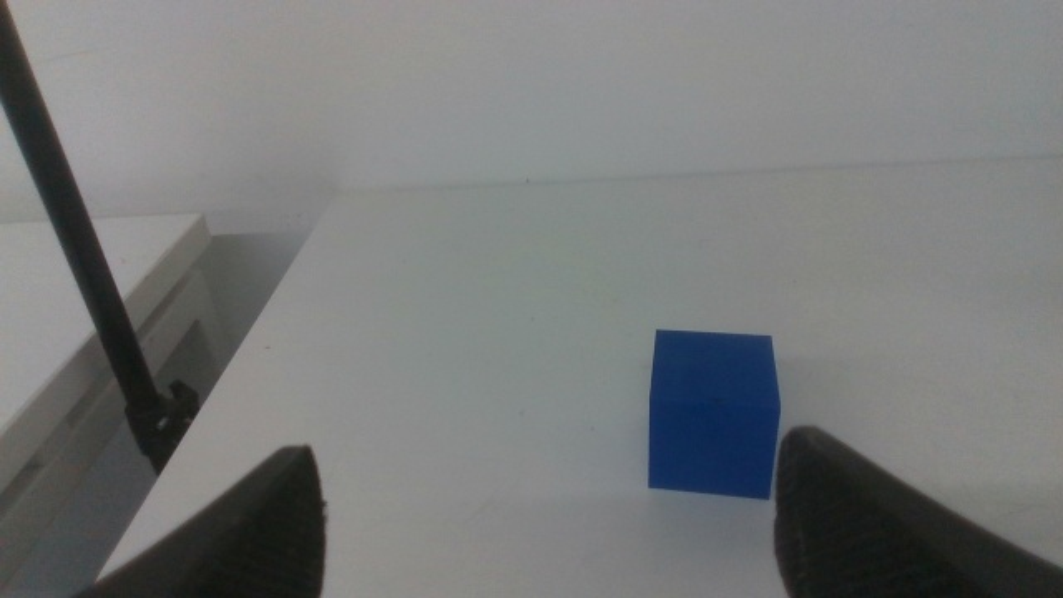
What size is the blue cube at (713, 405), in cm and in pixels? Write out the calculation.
Real size: about 7.1 cm
Edge pixels: (709, 494), (718, 332)
Size in pixels = sqrt((718 - 709)^2 + (494 - 332)^2) = 162 px
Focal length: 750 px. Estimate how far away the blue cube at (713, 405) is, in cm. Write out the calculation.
Distance from the camera = focal length * real size / size in pixels = 750 * 7.1 / 162 = 32.9 cm
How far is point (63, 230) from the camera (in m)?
0.408
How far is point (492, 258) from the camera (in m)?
0.537
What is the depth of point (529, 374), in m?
0.414
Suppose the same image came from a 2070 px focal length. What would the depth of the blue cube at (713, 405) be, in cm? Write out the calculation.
Distance from the camera = focal length * real size / size in pixels = 2070 * 7.1 / 162 = 90.7 cm
